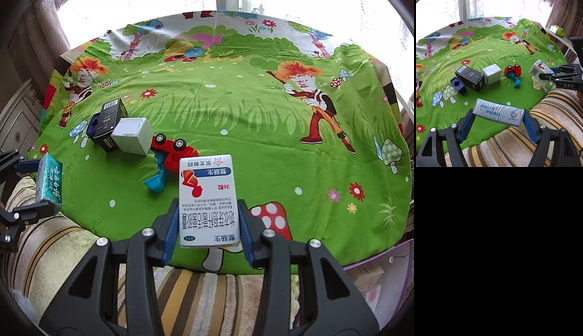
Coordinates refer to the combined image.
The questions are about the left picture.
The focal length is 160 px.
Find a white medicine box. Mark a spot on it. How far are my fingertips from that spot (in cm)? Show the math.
Where the fingertips would meet: pixel (211, 204), depth: about 12.9 cm
White medicine box: pixel (208, 199), depth: about 10.7 cm
Forward = object depth - fingertip depth = 10.7 - 12.9 = -2.2 cm
Right of the fingertips: about -0.2 cm
Down from the fingertips: about -1.0 cm
Distance = sqrt(forward^2 + right^2 + down^2) = sqrt((-2.2)^2 + (-0.2)^2 + (-1.0)^2) = 2.4 cm
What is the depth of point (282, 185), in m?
0.171
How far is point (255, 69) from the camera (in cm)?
31.4
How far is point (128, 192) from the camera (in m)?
0.178
